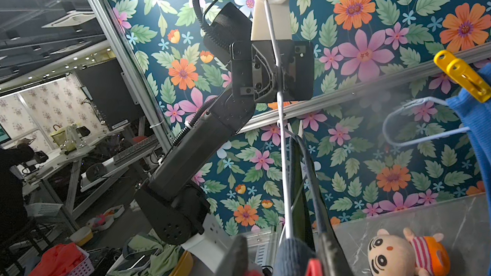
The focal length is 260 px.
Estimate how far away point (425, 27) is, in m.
0.64
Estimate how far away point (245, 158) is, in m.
0.84
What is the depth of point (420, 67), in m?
0.66
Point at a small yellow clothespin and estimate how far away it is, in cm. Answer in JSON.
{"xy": [453, 66], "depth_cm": 19.0}
